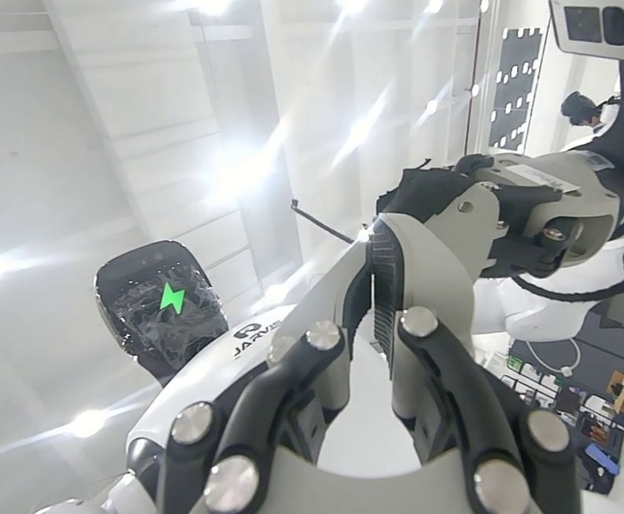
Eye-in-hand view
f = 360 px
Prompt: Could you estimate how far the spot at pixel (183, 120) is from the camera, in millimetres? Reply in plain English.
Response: The camera is separated from the spot at pixel (183, 120) by 3451 millimetres.

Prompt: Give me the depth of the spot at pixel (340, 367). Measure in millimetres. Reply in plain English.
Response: The spot at pixel (340, 367) sits 86 millimetres from the camera.

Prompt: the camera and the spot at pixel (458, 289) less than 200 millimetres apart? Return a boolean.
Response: true

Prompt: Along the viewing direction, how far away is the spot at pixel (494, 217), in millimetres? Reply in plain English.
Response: The estimated depth of the spot at pixel (494, 217) from the camera is 139 millimetres.

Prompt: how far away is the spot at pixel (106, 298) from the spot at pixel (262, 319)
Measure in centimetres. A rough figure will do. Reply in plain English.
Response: The segment joining the spot at pixel (262, 319) and the spot at pixel (106, 298) has a length of 28 centimetres.

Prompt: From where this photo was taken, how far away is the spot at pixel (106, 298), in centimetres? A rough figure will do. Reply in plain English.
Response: The spot at pixel (106, 298) is at a depth of 60 centimetres.

